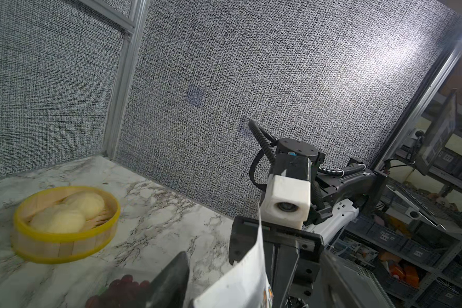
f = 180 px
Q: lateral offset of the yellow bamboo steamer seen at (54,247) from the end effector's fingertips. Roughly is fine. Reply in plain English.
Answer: The off-center distance of the yellow bamboo steamer from the gripper centerline is 36 centimeters left.
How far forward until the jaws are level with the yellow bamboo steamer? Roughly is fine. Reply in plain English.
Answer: Looking down the gripper's axis, the fingertips are behind the yellow bamboo steamer by 15 centimeters.
